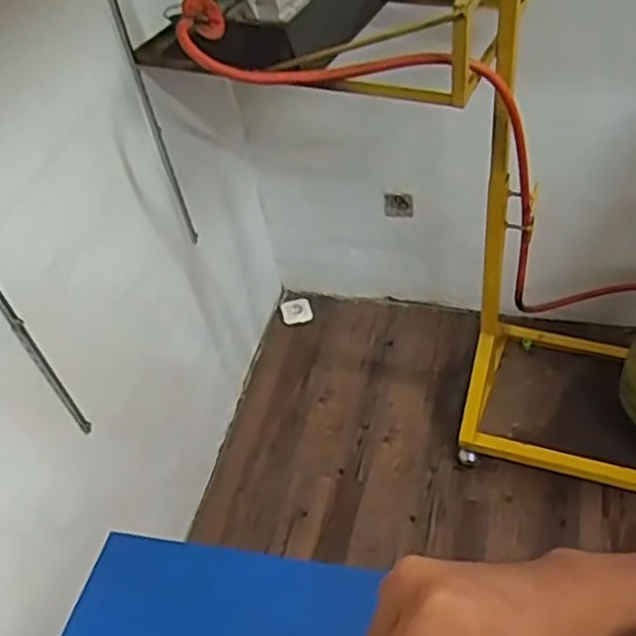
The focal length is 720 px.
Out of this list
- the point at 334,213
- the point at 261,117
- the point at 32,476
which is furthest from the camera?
the point at 334,213

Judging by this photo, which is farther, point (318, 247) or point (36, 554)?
point (318, 247)

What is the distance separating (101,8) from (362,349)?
1.144 m

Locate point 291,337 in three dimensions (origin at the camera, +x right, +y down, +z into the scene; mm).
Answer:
(-74, 59, 2112)

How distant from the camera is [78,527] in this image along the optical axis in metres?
1.271

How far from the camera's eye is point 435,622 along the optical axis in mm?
246

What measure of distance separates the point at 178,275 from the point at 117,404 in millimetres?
317

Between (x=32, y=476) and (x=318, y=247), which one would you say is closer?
(x=32, y=476)

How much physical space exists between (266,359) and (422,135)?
30.63 inches

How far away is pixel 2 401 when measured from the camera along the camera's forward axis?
1104 millimetres

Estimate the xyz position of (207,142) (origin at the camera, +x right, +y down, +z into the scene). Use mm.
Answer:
(-233, -375, 1606)

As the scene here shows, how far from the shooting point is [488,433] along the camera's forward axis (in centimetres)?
168.4

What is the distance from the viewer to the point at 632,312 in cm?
190.5

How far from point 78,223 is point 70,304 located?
14.7 cm

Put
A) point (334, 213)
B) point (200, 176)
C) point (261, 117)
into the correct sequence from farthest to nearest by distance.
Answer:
point (334, 213)
point (261, 117)
point (200, 176)

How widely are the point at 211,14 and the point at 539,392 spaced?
109.4 centimetres

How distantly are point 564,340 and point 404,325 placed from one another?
0.466 m

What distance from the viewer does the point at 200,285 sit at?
1.679m

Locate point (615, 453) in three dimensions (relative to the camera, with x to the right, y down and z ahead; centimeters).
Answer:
(68.7, 31.2, 159.0)

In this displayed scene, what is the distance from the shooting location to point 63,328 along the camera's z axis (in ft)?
4.394

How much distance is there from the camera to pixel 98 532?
1.303 m

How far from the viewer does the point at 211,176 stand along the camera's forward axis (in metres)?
1.657
